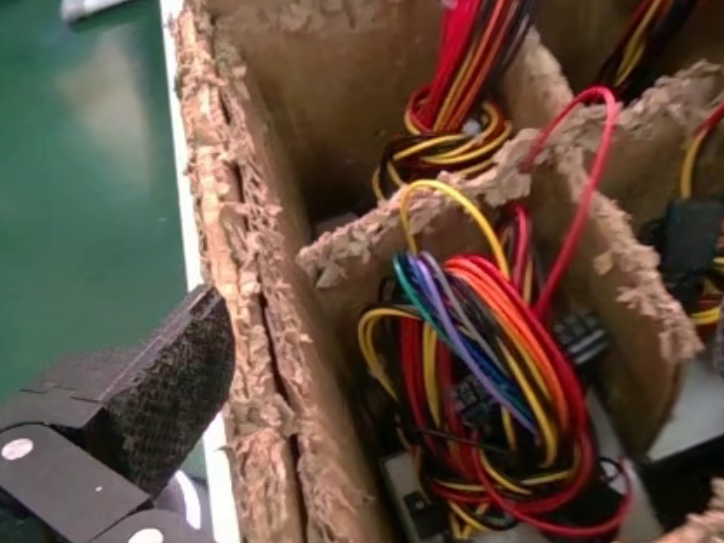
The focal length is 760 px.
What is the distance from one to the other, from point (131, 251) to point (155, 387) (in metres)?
1.279

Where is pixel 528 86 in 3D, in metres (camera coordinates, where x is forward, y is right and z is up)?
(0.234, 0.052, 0.058)

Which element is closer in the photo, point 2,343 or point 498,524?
point 498,524

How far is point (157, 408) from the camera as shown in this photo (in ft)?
0.396

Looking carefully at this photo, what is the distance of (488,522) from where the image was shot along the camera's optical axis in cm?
24.3

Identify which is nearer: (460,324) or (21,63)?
(460,324)

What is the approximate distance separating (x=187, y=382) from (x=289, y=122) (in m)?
0.178

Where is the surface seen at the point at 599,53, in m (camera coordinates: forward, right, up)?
(0.290, 0.094, 0.086)

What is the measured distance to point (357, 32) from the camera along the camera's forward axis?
0.878 feet

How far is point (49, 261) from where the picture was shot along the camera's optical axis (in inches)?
54.23

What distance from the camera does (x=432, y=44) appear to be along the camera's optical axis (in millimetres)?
275

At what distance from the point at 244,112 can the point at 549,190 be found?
4.01 inches

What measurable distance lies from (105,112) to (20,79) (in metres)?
0.262

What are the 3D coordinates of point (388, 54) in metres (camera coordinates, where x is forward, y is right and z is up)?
(0.277, 0.010, 0.080)

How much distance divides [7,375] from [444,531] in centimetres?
120.3

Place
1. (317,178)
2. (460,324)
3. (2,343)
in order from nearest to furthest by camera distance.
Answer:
(460,324) → (317,178) → (2,343)

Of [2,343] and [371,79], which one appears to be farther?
[2,343]

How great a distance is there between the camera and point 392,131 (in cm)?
30.1

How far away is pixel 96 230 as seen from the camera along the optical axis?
1.388 m

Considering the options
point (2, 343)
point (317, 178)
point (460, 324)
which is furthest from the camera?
point (2, 343)

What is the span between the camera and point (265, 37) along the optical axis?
0.866 ft

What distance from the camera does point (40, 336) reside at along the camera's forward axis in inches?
51.50

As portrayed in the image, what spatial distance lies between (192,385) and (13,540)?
0.138ft
